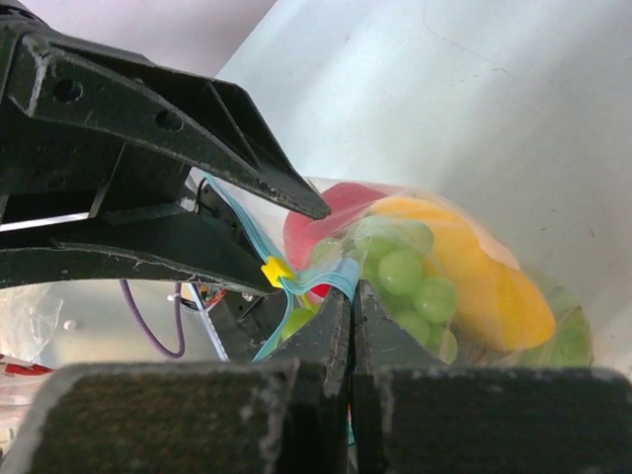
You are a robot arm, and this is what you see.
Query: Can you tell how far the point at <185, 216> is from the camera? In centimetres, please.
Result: approximately 22.8 centimetres
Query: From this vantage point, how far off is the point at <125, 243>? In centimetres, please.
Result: approximately 19.0 centimetres
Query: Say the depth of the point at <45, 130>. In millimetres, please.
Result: approximately 158 millimetres
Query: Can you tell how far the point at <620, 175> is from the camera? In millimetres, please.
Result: approximately 331 millimetres
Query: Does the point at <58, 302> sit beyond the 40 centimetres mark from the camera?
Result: yes
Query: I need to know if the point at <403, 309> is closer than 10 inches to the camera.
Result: yes
